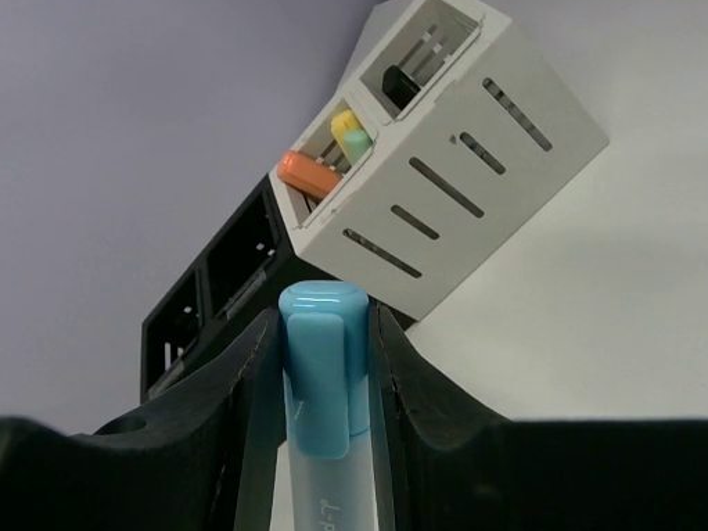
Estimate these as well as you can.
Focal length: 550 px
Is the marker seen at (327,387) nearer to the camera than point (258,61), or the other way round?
The marker seen at (327,387)

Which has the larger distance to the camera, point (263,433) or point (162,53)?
Point (162,53)

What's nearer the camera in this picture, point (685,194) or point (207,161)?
Point (685,194)

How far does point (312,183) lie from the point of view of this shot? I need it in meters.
About 0.404 metres

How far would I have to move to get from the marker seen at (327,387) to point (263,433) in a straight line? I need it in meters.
About 0.035 metres

